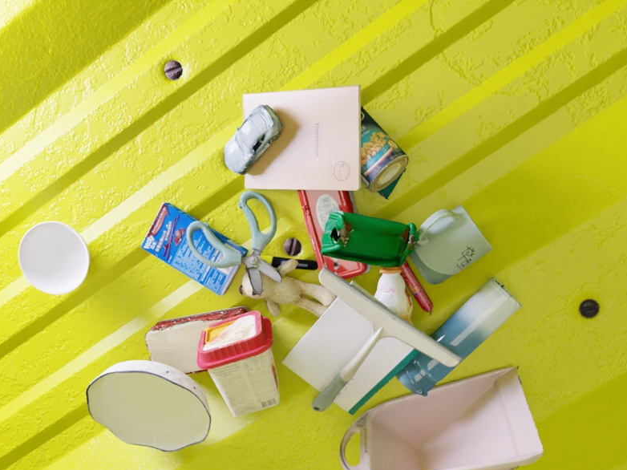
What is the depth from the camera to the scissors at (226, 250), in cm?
114.3
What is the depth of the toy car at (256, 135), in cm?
112.1
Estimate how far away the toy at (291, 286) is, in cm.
116.3
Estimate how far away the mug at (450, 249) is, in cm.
109.8
